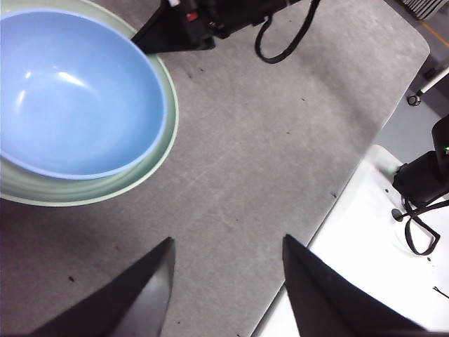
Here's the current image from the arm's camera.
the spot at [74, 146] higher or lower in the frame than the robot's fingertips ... higher
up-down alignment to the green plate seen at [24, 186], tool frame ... down by 2.5 centimeters
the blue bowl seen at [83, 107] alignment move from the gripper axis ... left by 13.8 centimeters / up by 2.0 centimeters
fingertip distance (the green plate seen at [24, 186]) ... 19.4 centimeters
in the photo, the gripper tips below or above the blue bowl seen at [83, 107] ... below
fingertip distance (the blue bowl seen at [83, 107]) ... 24.1 centimeters
